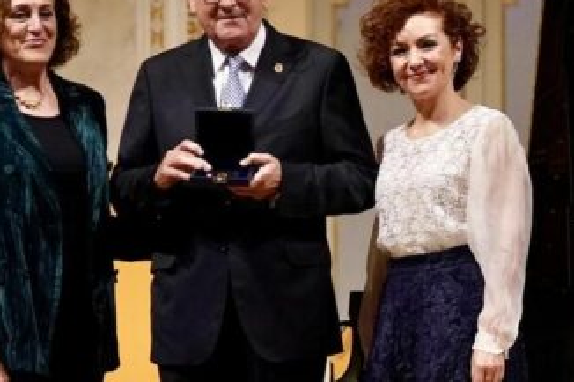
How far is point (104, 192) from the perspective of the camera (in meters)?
7.51

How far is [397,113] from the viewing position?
1405cm

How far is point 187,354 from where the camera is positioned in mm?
7273

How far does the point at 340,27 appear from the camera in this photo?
45.9 feet

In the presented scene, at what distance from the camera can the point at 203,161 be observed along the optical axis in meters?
7.15

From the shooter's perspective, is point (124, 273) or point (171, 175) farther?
point (124, 273)

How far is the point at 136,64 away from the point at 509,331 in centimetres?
631

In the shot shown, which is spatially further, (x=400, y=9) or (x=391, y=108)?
(x=391, y=108)

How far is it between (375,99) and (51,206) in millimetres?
6762

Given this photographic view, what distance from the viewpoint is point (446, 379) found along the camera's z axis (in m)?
7.61

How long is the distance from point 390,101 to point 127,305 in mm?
1372

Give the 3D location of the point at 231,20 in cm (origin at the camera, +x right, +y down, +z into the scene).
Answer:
(-11, -33, 745)

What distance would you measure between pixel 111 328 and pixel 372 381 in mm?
583

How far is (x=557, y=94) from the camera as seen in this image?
8578 mm

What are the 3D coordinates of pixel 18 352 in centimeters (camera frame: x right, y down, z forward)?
(-50, 30, 718)

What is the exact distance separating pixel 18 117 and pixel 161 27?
20.9ft

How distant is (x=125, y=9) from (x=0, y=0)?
627 centimetres

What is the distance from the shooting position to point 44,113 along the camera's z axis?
7.53 metres

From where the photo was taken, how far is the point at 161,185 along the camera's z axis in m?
7.26

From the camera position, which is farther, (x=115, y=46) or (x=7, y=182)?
(x=115, y=46)

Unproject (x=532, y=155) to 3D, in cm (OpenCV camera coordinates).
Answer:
(57, -8, 889)
